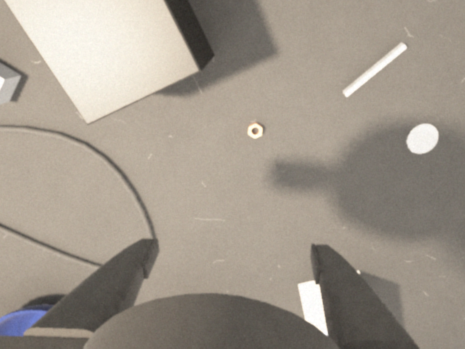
What's the left/right, up/down, in/out move that gets the jaws onto the coin in centimeters?
Answer: right: 13.4 / up: 0.1 / forward: 12.9
7 cm forward along the gripper axis — would that still leave it short of the nut?
Answer: yes
How far ahead, along the approach direction, is the driver bit from the gripper fingers in centimeters? Just the number.
Answer: 12.5
Teleop check — nudging the hand 3 cm forward, would it still be short of the box at column 107, row 30?
Answer: yes
How far apart sideways are the gripper tips and the driver bit, and in what direction in centimeters?
Answer: right: 8.8
